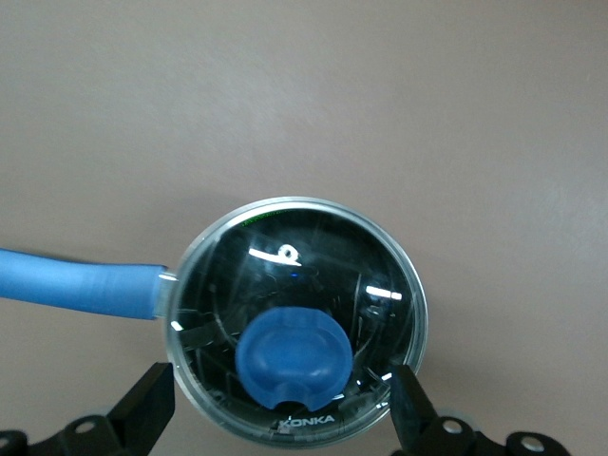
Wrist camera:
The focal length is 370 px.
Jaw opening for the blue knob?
6.1 cm
